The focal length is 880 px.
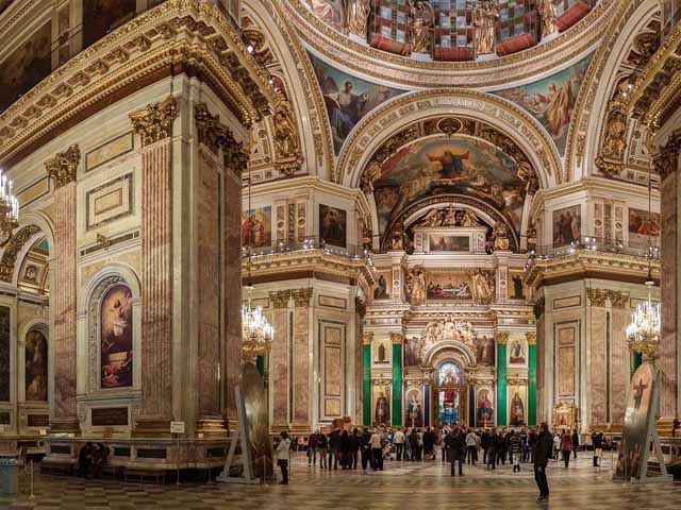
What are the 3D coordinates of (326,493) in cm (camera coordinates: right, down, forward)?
(-23, 381, 1396)

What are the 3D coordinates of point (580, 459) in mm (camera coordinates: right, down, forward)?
(7246, 6185, 26438)

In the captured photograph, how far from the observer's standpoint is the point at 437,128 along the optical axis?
34.3m

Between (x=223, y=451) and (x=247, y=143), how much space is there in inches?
265

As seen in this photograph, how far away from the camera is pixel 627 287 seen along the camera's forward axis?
3019 cm

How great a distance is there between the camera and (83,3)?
1819 cm

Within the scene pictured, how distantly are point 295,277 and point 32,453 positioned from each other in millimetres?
11040

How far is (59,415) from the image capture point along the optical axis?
1719cm

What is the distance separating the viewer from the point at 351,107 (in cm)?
3173

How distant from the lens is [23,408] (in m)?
22.2

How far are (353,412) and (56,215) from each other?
51.9 ft

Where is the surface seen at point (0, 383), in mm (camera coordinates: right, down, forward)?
(-8324, 3140, 21438)

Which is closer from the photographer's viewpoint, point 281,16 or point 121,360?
point 121,360

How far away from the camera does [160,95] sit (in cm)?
1602

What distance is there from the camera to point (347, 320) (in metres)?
31.0

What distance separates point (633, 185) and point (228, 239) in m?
18.3

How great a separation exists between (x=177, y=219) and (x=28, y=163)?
6.04m

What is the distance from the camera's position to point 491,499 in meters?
13.3

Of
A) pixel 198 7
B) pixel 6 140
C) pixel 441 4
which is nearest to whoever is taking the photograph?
pixel 198 7

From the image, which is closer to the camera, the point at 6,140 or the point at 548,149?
the point at 6,140

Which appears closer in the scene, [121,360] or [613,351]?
[121,360]

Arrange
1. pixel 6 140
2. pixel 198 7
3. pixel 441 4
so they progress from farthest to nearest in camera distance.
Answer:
pixel 441 4 → pixel 6 140 → pixel 198 7

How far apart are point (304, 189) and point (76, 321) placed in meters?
14.1
